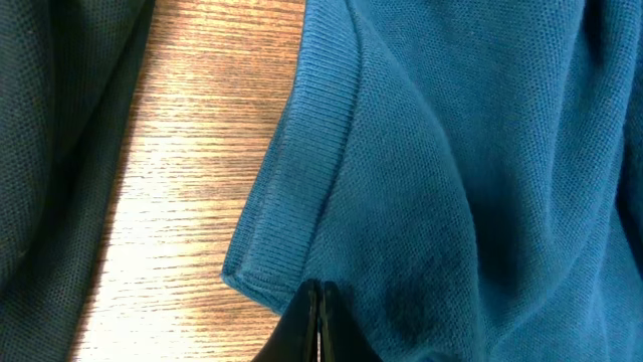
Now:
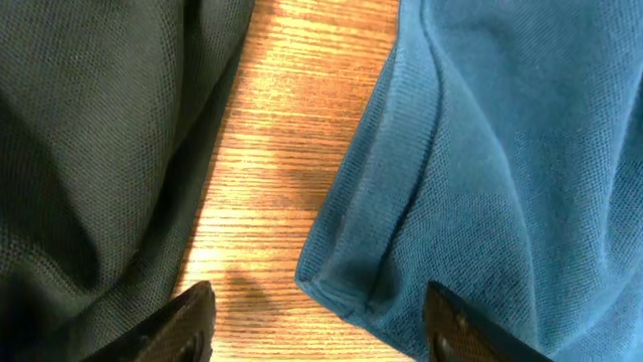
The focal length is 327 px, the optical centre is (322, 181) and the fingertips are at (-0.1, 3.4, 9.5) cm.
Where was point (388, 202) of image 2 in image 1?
[307, 185]
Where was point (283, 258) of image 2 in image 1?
[212, 252]
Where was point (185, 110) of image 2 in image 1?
[75, 95]
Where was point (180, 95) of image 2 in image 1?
[54, 79]
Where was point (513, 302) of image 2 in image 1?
[453, 284]
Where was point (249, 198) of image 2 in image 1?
[169, 190]
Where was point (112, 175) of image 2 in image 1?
out of view
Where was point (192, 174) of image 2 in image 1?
[98, 167]
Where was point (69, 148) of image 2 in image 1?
out of view
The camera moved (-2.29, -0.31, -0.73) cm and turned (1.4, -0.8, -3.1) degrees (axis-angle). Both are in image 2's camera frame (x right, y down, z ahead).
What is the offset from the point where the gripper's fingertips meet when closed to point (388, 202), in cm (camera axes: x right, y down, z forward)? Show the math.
Match in image 1: (307, 185)
Lens distortion: small
Corrected for the turn = (307, 185) rotated by (-1.4, 0.8, 3.1) degrees = (311, 192)
Shift in x = 311 - 388 = -77 px
Pixels from centre = 311 - 322 = -11 px
Depth = (focal length · move right - pixels from centre · move ahead) / shift = (327 · (-2.29) - (-11) · (-0.73)) / (-77) = (-748.83 - 8.03) / (-77) = -756.86 / (-77) = 9.8 cm
Right of the camera = (x - centre x) · depth / focal length = (388 - 322) · 9.8 / 327 = 2.0 cm
Down from the camera = (y - centre y) · depth / focal length = (202 - 181) · 9.8 / 327 = 0.6 cm
From the fingertips = (right, down, depth) - fingertips = (2.0, 0.6, 9.8) - (-0.1, 3.4, 9.5) = (2.1, -2.8, 0.3) cm
If I closed now, would that point be between the fingertips? no
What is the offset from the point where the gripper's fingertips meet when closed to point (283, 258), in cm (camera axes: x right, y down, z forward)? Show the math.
Match in image 1: (212, 252)
Lens distortion: small
Corrected for the turn = (212, 252) rotated by (-1.4, 0.8, 3.1) degrees = (213, 254)
Shift in x = 213 - 283 = -70 px
Pixels from centre = 213 - 322 = -109 px
Depth = (focal length · move right - pixels from centre · move ahead) / shift = (327 · (-2.29) - (-109) · (-0.73)) / (-70) = (-748.83 - 79.57) / (-70) = -828.4 / (-70) = 11.8 cm
Right of the camera = (x - centre x) · depth / focal length = (283 - 322) · 11.8 / 327 = -1.4 cm
Down from the camera = (y - centre y) · depth / focal length = (258 - 181) · 11.8 / 327 = 2.8 cm
From the fingertips = (right, down, depth) - fingertips = (-1.4, 2.8, 11.8) - (-0.1, 3.4, 9.5) = (-1.3, -0.6, 2.3) cm
If I closed now, would that point be between the fingertips? no
